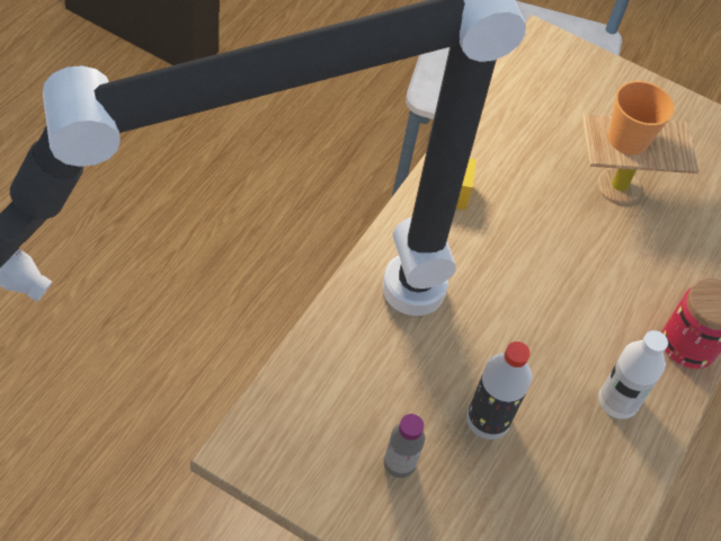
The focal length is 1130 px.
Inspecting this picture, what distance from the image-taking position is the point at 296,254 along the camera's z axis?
9.006 feet

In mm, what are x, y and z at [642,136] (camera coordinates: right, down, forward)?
(410, -194, 1643)

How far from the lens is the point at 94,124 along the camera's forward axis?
3.709ft

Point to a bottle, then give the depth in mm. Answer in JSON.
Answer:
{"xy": [633, 375], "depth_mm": 1468}

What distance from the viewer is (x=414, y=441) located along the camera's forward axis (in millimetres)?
1397

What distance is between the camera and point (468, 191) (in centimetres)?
169.7

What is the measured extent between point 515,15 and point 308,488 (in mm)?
652

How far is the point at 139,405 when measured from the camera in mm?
2469

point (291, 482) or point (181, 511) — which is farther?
point (181, 511)

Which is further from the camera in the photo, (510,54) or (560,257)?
(510,54)

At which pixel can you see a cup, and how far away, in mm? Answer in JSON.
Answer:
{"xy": [641, 108], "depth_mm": 1693}

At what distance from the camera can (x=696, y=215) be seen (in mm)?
1780

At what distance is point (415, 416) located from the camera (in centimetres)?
139.8

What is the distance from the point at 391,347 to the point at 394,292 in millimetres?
78

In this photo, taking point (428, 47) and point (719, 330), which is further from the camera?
point (719, 330)

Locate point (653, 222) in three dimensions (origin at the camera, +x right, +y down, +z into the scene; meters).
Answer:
(0.458, -0.075, 1.763)

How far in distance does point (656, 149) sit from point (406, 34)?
667 mm

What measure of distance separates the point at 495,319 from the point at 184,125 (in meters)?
1.53

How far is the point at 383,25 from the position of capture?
3.828ft
